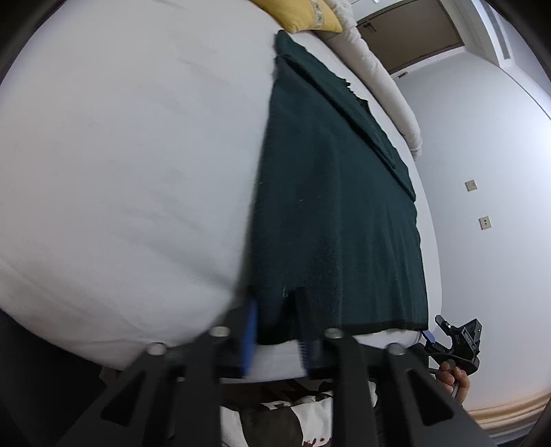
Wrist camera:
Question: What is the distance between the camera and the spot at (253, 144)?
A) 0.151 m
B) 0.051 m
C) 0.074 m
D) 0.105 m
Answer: A

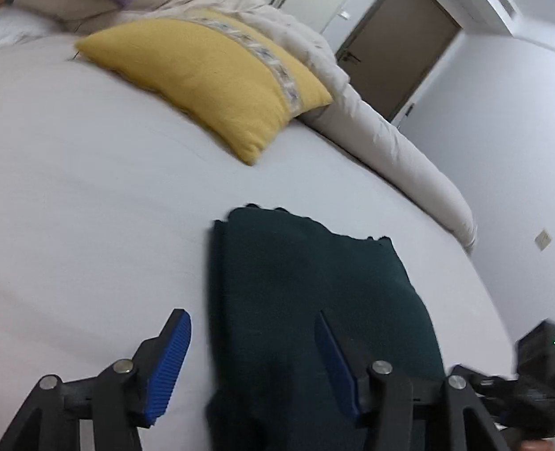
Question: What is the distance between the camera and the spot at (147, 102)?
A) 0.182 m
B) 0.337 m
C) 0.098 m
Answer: B

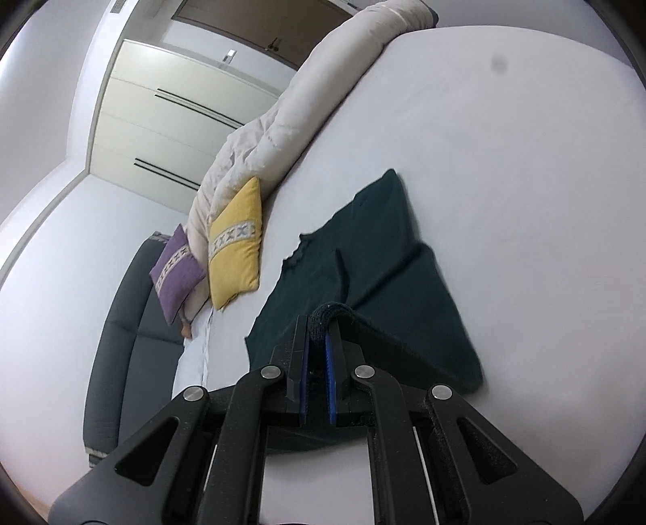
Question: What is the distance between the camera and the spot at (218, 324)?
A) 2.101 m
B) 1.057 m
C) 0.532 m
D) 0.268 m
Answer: B

